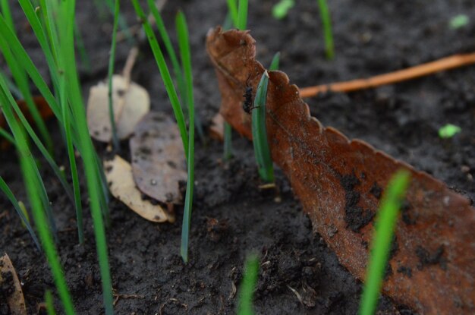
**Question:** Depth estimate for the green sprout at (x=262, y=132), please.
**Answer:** 152 mm

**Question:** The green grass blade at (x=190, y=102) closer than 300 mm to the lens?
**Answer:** Yes

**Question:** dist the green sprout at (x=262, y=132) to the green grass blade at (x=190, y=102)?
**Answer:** 15 mm

